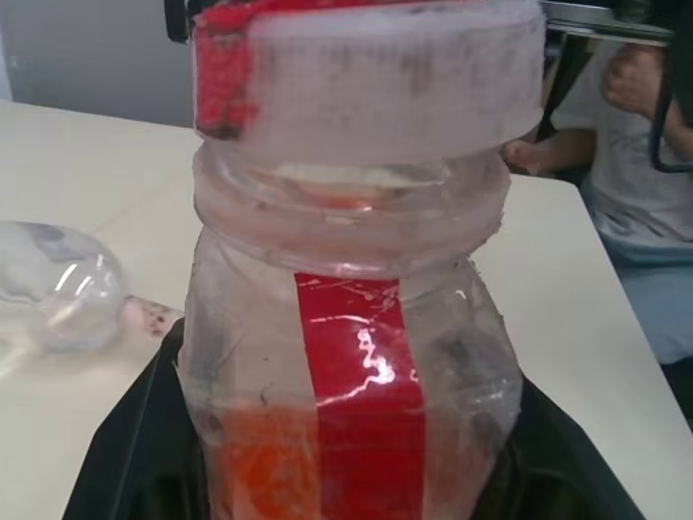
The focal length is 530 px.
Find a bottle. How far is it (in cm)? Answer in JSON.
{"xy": [353, 382], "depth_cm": 5.7}
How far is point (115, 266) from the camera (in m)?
0.29
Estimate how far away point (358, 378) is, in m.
0.06
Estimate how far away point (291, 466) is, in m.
0.06
